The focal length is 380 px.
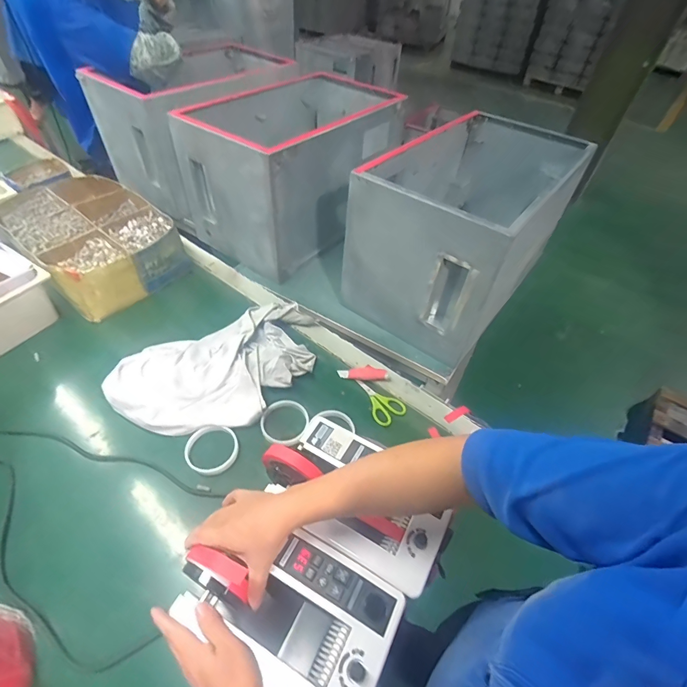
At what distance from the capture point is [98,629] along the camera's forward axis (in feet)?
1.57

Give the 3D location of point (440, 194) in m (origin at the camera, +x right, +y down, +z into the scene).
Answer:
(0.258, -0.396, 1.006)

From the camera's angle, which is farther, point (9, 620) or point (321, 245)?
point (321, 245)

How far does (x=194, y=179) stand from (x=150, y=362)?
474mm

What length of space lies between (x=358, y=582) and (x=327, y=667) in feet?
0.25

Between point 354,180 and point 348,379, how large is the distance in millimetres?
371

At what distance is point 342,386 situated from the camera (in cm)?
73.6

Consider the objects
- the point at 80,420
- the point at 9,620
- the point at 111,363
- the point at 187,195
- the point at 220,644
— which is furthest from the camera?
the point at 187,195

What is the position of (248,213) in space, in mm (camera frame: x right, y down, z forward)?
(-212, -292, 844)

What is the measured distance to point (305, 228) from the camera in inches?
35.88

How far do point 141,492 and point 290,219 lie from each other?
0.61m

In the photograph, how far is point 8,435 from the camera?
64.8 cm

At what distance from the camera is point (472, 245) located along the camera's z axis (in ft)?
1.98

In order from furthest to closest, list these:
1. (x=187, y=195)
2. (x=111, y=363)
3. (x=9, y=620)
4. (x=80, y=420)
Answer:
(x=187, y=195) > (x=111, y=363) > (x=80, y=420) > (x=9, y=620)

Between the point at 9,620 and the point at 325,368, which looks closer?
the point at 9,620

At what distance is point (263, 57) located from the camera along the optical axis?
1.24 meters

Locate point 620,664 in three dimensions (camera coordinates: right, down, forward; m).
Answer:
(0.131, 0.152, 0.179)

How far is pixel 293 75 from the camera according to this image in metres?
1.05

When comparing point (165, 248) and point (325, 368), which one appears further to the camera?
point (165, 248)

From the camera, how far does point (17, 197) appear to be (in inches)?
35.61

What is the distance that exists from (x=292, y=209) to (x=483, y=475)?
71.5 centimetres

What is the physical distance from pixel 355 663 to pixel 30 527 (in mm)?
507

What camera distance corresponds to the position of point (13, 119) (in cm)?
138.7
